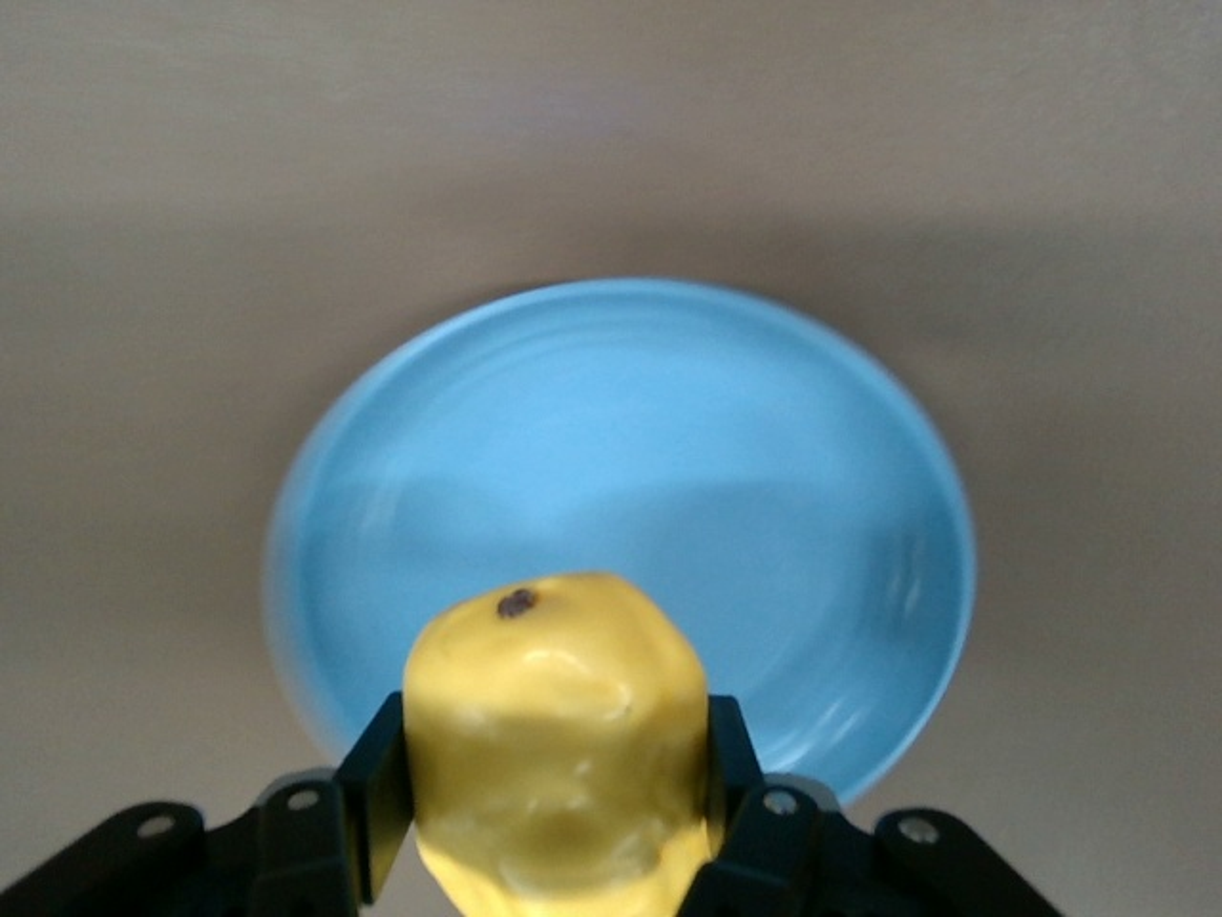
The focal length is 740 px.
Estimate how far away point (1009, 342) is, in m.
0.209
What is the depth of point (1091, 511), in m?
0.229
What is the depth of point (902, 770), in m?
0.268
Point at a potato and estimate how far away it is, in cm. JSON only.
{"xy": [556, 734], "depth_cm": 12.5}
